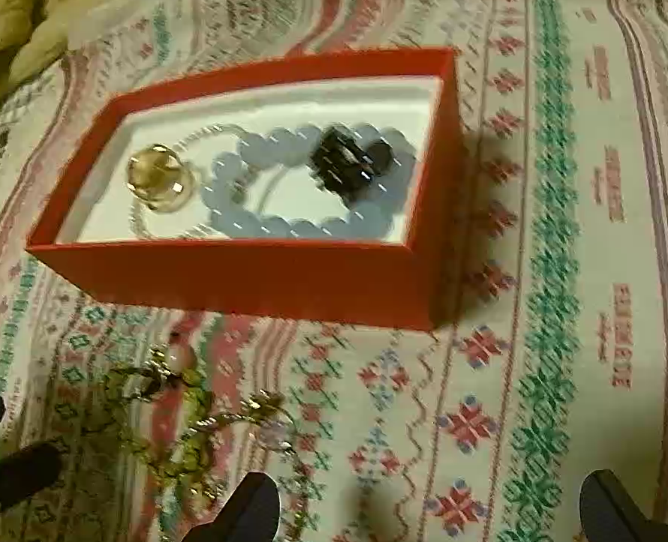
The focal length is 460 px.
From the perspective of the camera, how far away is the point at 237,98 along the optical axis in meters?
0.20

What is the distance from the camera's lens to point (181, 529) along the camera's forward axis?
15.5cm

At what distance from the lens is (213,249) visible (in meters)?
0.14

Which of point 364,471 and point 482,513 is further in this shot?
point 364,471

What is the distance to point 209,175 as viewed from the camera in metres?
0.19

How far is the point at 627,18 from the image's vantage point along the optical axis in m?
0.21

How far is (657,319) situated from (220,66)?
29.2 cm

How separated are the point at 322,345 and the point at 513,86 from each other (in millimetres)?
154

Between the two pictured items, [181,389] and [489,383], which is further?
[181,389]

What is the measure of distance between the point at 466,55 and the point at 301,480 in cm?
21.8

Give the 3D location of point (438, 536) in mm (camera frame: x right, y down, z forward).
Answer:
(31, 84, 126)

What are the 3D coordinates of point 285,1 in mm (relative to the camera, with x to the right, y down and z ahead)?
(-47, -208, 312)

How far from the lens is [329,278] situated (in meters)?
0.14

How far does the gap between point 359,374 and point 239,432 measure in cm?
5.2

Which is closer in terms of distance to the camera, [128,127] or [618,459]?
[618,459]

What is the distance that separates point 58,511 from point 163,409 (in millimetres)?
84

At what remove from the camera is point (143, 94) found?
21.1cm

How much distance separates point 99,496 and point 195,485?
0.06 meters

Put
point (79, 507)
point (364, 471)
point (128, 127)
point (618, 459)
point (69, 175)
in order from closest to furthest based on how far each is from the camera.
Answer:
point (618, 459) < point (364, 471) < point (79, 507) < point (69, 175) < point (128, 127)

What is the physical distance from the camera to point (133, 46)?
37.3 cm

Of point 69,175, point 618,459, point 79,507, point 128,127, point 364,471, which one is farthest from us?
point 128,127

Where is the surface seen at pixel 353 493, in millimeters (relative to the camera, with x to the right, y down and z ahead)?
(4, 74, 143)

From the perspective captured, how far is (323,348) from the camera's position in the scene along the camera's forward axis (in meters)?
0.17
